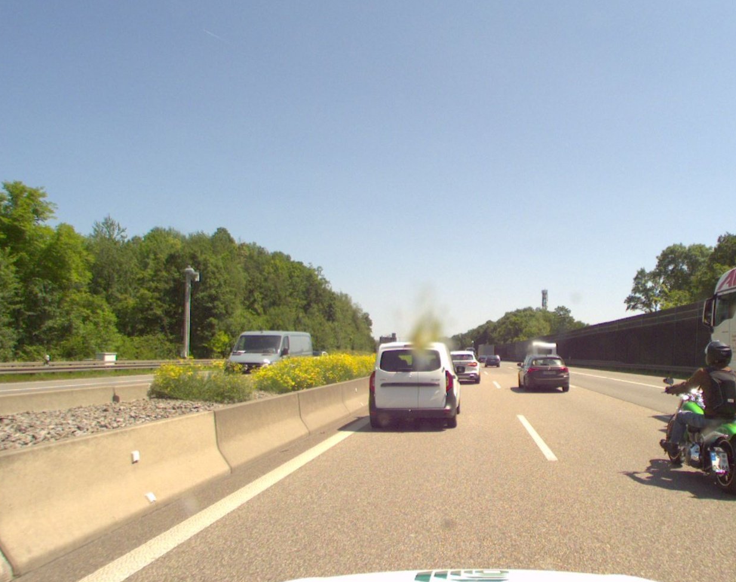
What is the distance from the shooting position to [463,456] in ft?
27.9

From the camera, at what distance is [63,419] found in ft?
24.0

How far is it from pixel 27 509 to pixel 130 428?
1675 mm

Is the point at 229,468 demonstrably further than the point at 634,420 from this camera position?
No

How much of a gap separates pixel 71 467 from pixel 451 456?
199 inches

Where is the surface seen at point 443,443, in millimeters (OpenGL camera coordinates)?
(1333, -2613, -9708)

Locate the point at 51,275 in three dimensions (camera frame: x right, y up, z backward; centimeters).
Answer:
(-2367, 83, -4884)

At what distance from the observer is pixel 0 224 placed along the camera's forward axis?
4887 centimetres

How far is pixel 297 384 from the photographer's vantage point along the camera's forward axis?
13045 mm

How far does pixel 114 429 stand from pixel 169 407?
7.84ft

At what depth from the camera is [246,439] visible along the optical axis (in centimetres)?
862

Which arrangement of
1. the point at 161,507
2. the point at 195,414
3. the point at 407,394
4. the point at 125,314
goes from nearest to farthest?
the point at 161,507 → the point at 195,414 → the point at 407,394 → the point at 125,314

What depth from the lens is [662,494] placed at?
5608 millimetres

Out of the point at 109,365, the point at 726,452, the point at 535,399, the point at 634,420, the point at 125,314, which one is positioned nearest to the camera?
the point at 726,452

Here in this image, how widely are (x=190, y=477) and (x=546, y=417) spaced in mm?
8941

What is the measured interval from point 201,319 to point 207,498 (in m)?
57.5

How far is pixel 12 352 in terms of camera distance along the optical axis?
39767 mm

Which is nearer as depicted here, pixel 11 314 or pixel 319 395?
pixel 319 395

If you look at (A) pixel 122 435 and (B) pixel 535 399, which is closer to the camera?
(A) pixel 122 435

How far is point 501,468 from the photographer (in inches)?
291

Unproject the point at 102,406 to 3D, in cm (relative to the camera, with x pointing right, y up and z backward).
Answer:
(-369, -167, -879)

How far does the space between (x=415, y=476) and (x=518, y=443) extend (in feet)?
10.0

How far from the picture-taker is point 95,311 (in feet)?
198
